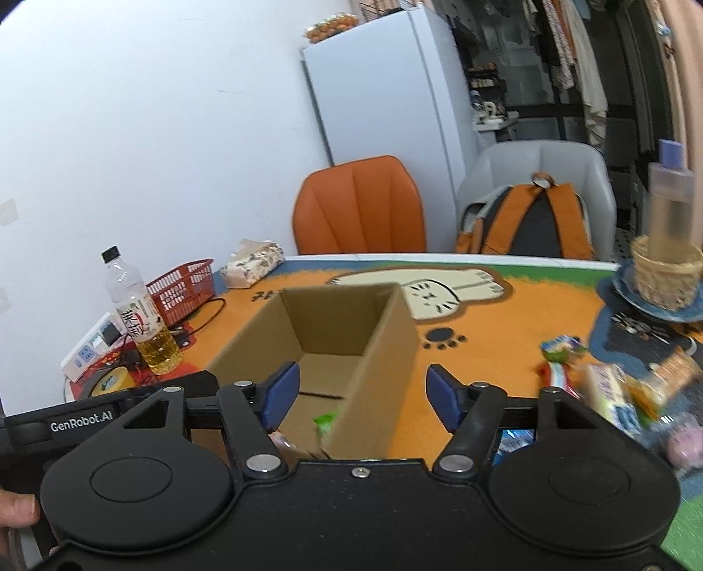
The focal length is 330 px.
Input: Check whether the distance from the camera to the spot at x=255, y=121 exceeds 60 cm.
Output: Yes.
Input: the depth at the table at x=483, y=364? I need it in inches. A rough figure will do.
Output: Around 13 in.
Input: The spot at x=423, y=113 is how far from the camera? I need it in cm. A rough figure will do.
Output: Around 102 cm.
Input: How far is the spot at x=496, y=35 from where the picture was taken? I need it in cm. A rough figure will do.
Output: Around 241 cm.
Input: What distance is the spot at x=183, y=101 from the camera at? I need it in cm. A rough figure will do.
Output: Around 76 cm.
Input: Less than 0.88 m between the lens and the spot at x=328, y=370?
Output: Yes.
